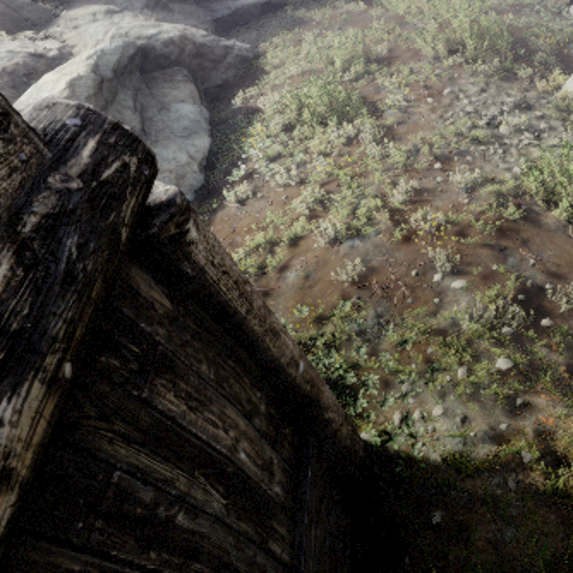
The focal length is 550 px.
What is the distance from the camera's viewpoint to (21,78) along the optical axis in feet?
33.6

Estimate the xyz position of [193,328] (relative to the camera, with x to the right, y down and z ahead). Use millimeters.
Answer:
(-381, 159, 2508)

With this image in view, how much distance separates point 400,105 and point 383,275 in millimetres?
4313

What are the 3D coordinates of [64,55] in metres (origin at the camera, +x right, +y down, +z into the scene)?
(-4.33, -4.60, 10.99)

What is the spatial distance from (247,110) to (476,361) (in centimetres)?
748

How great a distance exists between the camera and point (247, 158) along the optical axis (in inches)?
375

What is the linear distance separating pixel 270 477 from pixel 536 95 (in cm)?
895

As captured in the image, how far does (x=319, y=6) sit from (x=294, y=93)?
245 inches

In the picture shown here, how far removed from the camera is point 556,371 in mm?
5266

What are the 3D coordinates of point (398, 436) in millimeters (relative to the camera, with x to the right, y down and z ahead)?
(1025, 1295, 5058)

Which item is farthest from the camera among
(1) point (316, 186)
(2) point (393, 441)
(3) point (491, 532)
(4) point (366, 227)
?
(1) point (316, 186)

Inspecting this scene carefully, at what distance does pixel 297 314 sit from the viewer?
6272mm

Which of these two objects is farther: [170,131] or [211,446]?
[170,131]

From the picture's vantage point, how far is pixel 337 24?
1315cm

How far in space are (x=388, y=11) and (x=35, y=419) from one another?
14.1m

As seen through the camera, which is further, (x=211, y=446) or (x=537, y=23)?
(x=537, y=23)

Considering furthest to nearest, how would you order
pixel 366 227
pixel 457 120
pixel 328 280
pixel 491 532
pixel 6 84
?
pixel 6 84 > pixel 457 120 > pixel 366 227 > pixel 328 280 > pixel 491 532

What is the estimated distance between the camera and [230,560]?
2500 mm

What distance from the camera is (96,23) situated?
484 inches

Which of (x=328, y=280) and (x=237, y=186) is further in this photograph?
(x=237, y=186)

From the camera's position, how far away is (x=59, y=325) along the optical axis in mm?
1634

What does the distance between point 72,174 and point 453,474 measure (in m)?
4.01

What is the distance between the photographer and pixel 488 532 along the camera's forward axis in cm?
430
